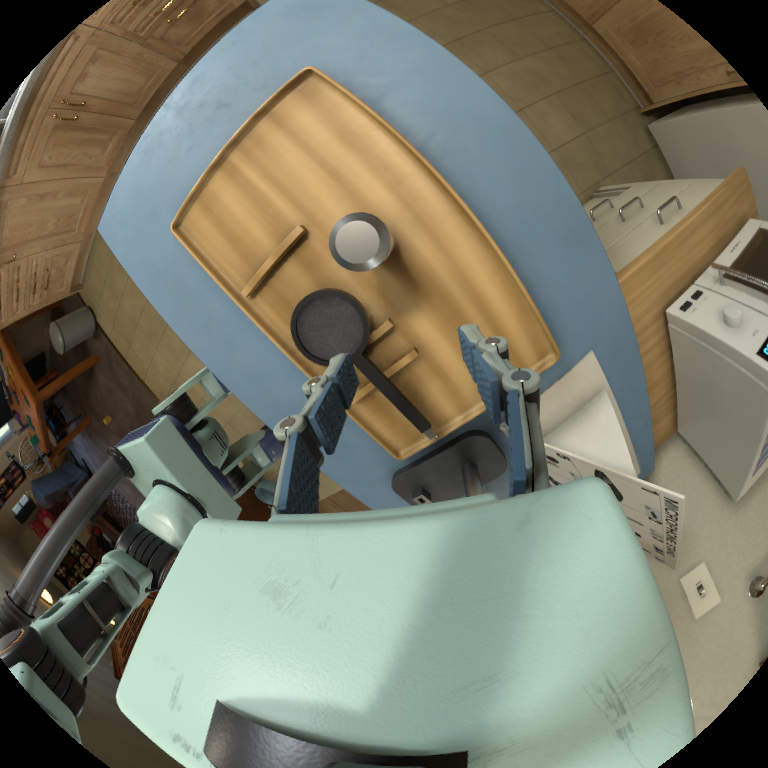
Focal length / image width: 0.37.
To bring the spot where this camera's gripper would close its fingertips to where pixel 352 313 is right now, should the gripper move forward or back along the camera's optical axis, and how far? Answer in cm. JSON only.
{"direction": "forward", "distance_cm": 16.0}

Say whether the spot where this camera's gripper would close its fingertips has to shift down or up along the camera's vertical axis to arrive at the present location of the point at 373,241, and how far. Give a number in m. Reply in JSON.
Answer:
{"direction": "up", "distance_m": 0.091}

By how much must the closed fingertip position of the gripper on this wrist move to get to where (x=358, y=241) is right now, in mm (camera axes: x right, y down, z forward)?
(-31, -92, 14)

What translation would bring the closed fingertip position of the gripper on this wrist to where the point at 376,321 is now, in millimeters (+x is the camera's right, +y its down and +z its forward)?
(-23, -70, 186)

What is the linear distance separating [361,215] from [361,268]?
0.040m

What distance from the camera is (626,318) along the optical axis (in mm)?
317

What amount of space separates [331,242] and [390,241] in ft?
0.145

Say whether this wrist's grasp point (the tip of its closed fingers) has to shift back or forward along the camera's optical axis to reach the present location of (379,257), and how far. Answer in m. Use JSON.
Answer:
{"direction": "forward", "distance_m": 0.023}

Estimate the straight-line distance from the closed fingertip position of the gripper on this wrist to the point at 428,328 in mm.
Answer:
199

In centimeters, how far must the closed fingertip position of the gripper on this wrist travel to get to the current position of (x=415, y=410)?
22.0

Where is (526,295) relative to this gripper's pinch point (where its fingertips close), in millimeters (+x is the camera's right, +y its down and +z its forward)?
(162, -99, 138)

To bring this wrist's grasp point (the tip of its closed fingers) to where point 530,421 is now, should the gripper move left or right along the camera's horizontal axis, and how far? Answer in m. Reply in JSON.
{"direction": "right", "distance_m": 0.038}

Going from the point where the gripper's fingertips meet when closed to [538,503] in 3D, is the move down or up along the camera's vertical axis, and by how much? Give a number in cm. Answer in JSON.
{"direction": "down", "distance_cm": 2.9}

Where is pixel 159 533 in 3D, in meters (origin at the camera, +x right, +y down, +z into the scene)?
(-0.413, 0.275, 0.356)

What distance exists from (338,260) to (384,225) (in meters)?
0.043

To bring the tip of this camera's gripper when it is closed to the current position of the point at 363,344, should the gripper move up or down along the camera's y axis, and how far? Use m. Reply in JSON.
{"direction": "up", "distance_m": 0.039}

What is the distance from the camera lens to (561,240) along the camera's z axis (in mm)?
284

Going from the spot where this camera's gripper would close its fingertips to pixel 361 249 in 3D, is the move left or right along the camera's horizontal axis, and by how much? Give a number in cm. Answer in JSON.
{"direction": "left", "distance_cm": 2.9}

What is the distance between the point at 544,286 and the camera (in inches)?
12.46

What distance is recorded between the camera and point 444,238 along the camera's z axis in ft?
0.979
